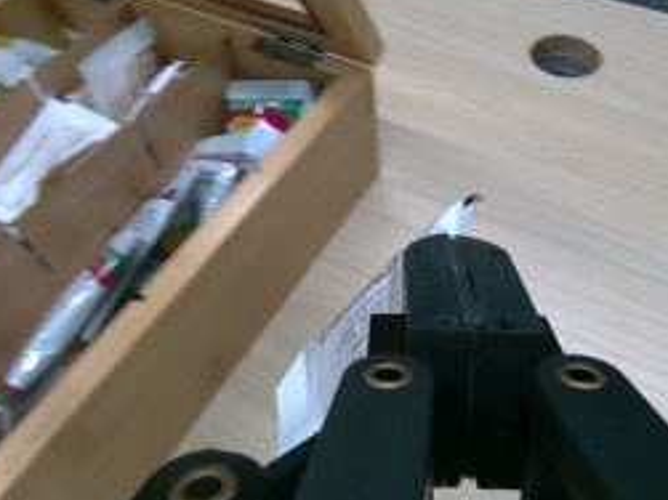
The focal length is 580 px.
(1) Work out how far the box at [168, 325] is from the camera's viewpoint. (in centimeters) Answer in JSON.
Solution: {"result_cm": 21.8}
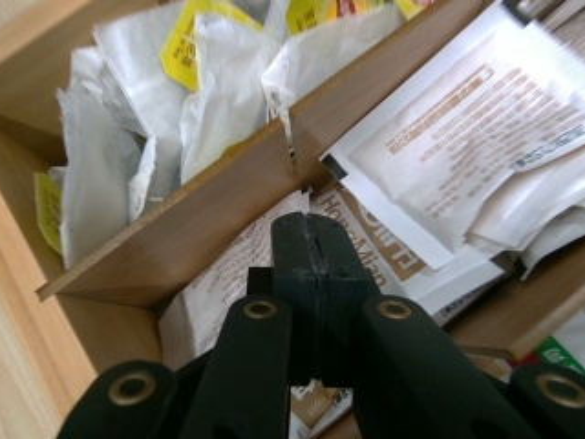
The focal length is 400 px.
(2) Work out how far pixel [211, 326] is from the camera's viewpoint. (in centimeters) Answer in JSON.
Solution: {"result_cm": 12.2}
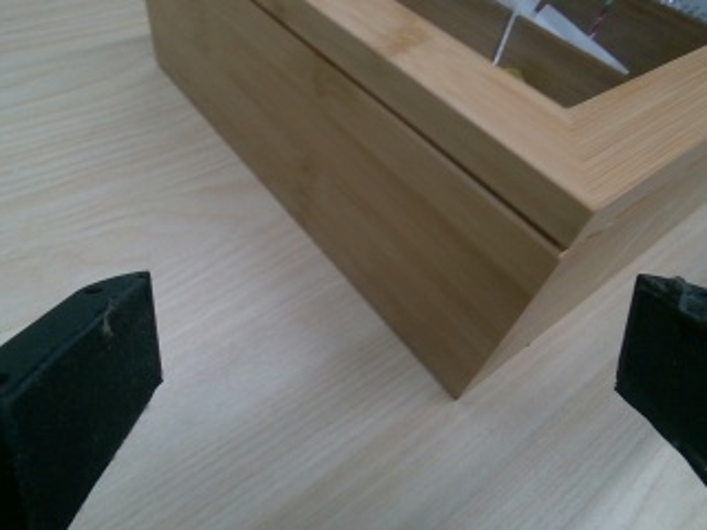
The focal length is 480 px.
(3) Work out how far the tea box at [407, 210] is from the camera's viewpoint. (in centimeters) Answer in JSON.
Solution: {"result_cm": 13.4}
